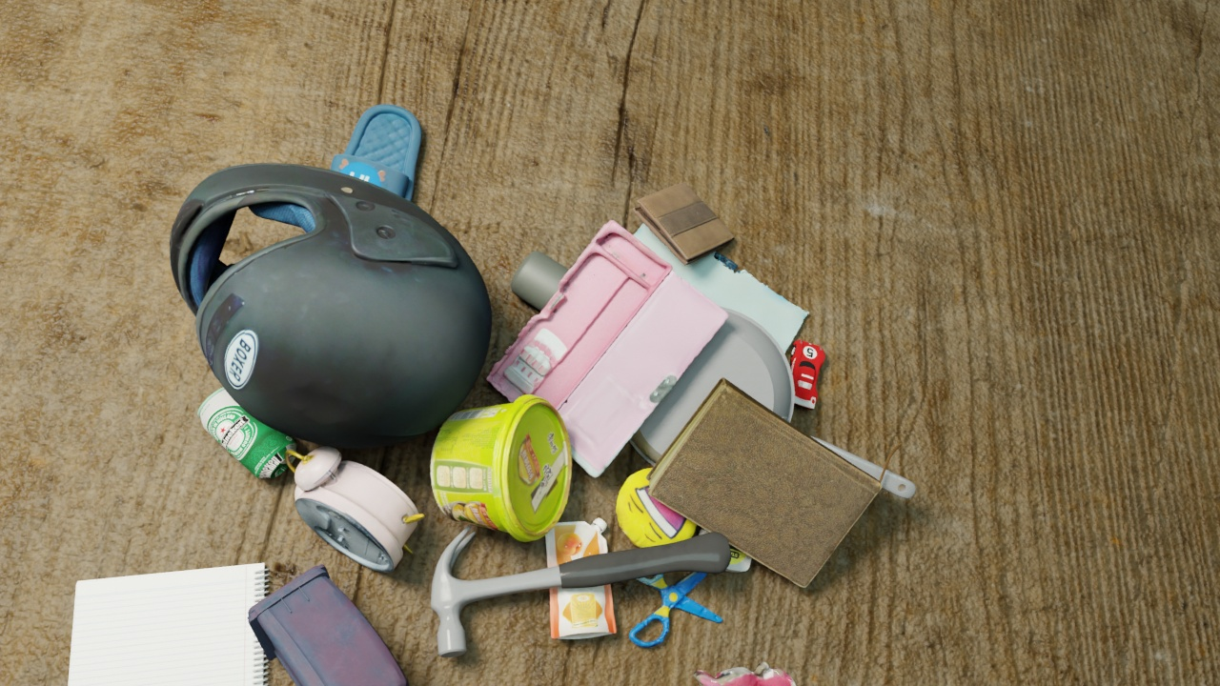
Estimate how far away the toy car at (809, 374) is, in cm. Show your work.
Edge pixels: (810, 343), (798, 406)
True size ~ 7.9 cm
Size in the image = sqrt((810 - 798)**2 + (406 - 343)**2) = 64 px
Focal length ~ 870 px
Distance from the camera = focal length * true size / size in the image = 870 * 7.9 / 64 = 107.4 cm
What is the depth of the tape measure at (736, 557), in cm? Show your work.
Edge pixels: (697, 534), (750, 568)
True size ~ 6.9 cm
Size in the image = sqrt((750 - 697)**2 + (568 - 534)**2) = 63 px
Distance from the camera = focal length * true size / size in the image = 870 * 6.9 / 63 = 95.3 cm
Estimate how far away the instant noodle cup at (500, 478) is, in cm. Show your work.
Edge pixels: (526, 395), (526, 542)
True size ~ 15.1 cm
Size in the image = 542 - 395 = 147 px
Distance from the camera = focal length * true size / size in the image = 870 * 15.1 / 147 = 89.4 cm
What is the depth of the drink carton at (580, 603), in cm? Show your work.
Edge pixels: (575, 520), (585, 638)
True size ~ 12.6 cm
Size in the image = sqrt((585 - 575)**2 + (638 - 520)**2) = 118 px
Distance from the camera = focal length * true size / size in the image = 870 * 12.6 / 118 = 92.9 cm
